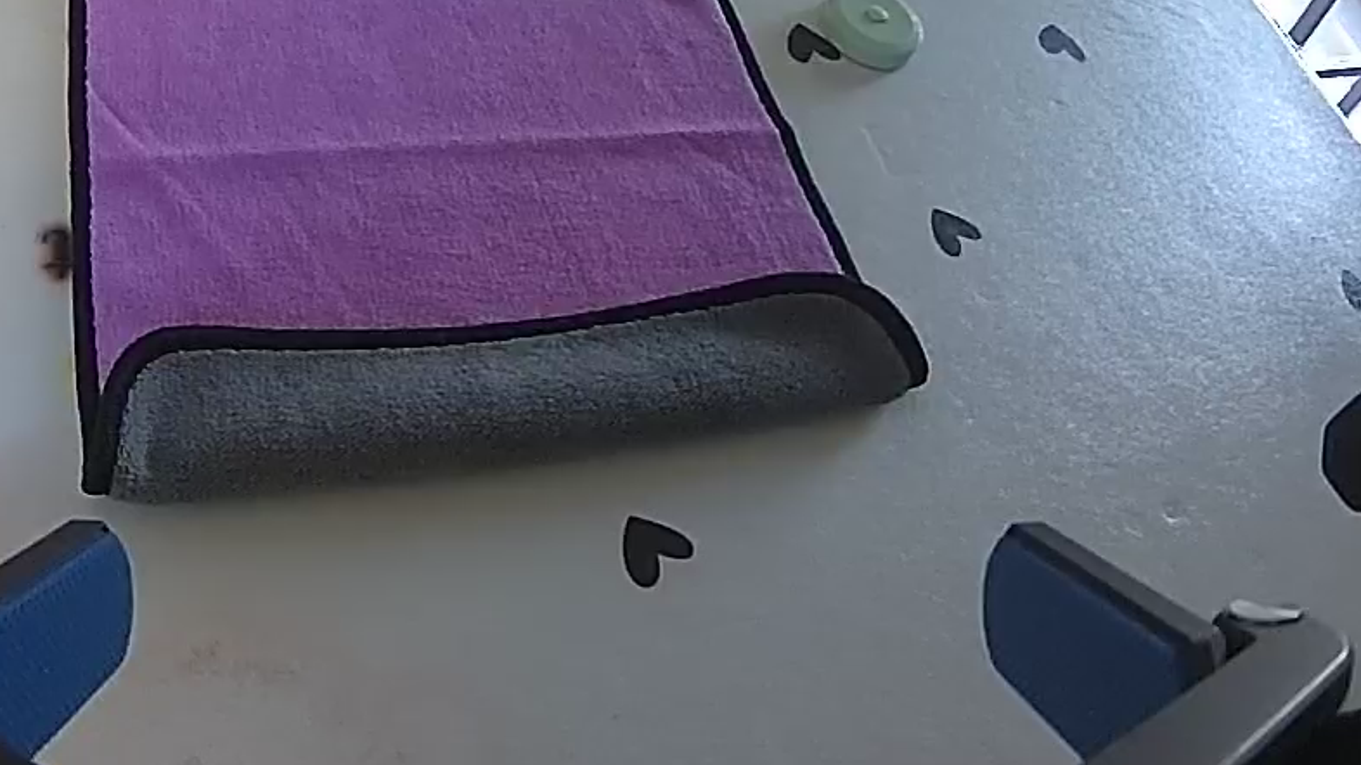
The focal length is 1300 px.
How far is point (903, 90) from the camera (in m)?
0.60
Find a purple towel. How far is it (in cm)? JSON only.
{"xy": [440, 168], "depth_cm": 50.2}
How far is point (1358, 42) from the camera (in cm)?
219.0
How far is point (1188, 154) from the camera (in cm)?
63.3
